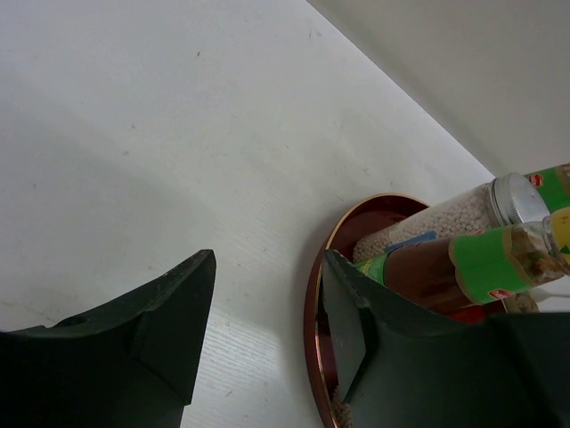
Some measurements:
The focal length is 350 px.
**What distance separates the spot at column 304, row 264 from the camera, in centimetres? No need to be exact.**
31 centimetres

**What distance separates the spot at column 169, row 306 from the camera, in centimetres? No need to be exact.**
9 centimetres

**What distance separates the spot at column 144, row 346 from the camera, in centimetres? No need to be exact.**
8 centimetres

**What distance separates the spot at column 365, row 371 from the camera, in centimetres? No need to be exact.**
8 centimetres

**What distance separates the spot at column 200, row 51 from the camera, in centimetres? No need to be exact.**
33 centimetres

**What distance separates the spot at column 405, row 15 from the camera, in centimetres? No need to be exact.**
48 centimetres

